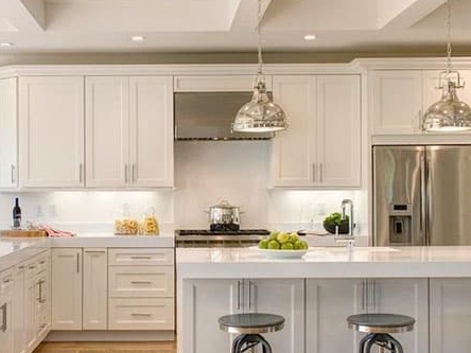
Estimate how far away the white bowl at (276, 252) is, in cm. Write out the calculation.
Edges: (251, 248), (307, 250)
True span ≈ 32.9 cm
Span in the image = √((307 − 251)² + (250 − 248)²) = 56 px
Focal length ≈ 760 px
Distance = focal length × true span ÷ span in the image = 760 × 32.9 ÷ 56 = 446.5 cm
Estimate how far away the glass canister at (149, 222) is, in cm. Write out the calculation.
Edges: (146, 206), (153, 236)
True span ≈ 29.4 cm
Span in the image = √((153 − 146)² + (236 − 206)²) = 31 px
Distance = focal length × true span ÷ span in the image = 760 × 29.4 ÷ 31 = 720.8 cm
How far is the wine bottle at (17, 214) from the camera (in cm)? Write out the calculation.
Edges: (16, 196), (16, 228)
True span ≈ 30.2 cm
Span in the image = 228 − 196 = 32 px
Distance = focal length × true span ÷ span in the image = 760 × 30.2 ÷ 32 = 717.2 cm
